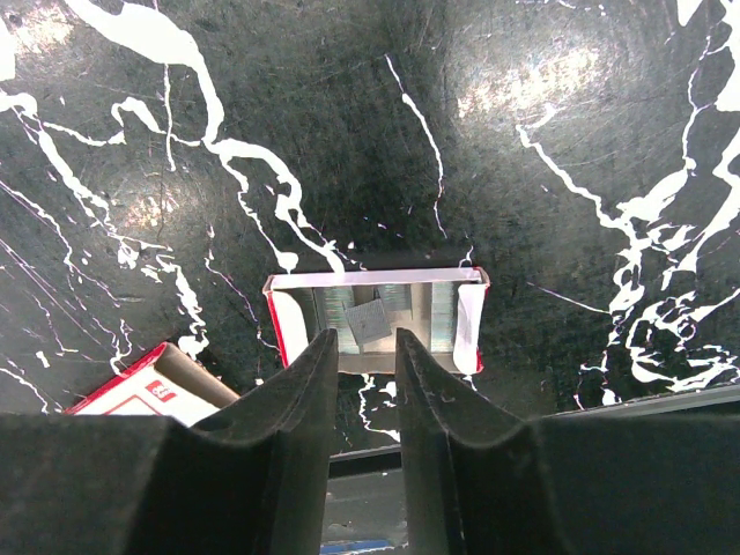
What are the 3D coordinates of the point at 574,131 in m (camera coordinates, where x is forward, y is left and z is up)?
(0.121, -0.055, 0.041)

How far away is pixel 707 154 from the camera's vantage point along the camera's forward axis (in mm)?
123

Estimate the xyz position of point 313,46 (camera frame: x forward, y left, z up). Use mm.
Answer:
(112, 14, 59)

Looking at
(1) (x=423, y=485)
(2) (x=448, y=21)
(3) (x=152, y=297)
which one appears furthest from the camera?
(3) (x=152, y=297)

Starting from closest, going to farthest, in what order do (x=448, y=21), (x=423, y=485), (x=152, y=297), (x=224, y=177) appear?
(x=423, y=485) < (x=448, y=21) < (x=224, y=177) < (x=152, y=297)

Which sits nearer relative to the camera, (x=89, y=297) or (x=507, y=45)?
(x=507, y=45)

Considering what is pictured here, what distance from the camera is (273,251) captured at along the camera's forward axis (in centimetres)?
14.7

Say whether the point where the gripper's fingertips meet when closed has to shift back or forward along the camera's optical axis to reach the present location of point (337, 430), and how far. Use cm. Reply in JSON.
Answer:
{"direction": "forward", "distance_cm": 4.7}

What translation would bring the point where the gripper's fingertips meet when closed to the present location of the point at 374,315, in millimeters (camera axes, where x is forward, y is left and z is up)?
(3, -3, 9)

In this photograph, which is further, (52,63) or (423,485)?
(52,63)

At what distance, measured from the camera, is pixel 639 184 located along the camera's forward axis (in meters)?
0.129

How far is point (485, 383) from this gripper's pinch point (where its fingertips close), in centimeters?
5.7

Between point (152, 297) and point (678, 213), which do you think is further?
point (152, 297)

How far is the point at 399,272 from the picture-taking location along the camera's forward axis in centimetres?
14.7

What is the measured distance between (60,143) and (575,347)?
17.9 centimetres

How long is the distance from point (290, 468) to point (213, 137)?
9.6 cm

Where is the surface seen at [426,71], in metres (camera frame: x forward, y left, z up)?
(0.114, -0.014, 0.053)

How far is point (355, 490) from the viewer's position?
0.229 metres

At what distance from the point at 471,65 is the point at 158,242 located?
10.8 cm

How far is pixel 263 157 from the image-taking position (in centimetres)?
12.9

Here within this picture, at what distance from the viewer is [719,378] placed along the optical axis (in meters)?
0.170

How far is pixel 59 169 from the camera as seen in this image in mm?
133

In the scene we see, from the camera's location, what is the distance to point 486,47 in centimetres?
11.1

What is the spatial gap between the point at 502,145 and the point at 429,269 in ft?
0.145

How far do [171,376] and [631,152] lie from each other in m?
0.166

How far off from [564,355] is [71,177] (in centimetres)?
17.5

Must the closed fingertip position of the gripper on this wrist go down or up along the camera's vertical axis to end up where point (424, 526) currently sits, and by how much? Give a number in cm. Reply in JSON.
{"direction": "down", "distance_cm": 2.3}
